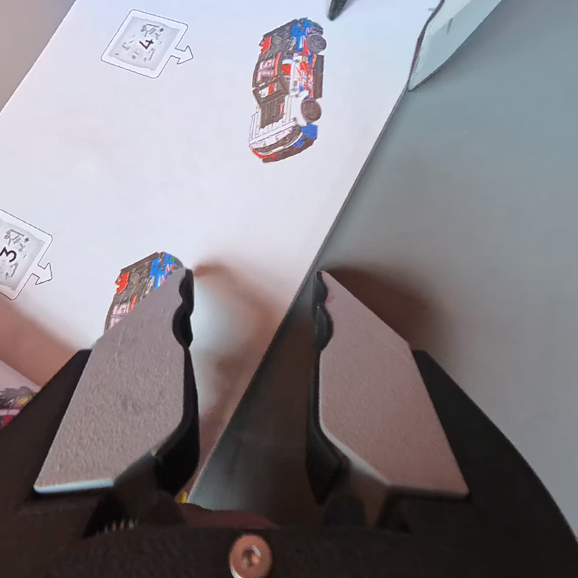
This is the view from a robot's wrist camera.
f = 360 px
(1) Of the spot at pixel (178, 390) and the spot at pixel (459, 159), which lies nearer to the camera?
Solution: The spot at pixel (178, 390).
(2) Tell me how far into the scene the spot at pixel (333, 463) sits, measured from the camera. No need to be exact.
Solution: 69 millimetres.
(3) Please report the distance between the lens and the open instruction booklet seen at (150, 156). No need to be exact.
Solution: 178 millimetres.
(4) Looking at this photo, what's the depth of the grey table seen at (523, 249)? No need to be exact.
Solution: 156 millimetres.
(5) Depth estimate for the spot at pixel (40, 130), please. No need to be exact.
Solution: 188 millimetres.
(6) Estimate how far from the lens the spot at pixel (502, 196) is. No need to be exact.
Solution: 162 millimetres.
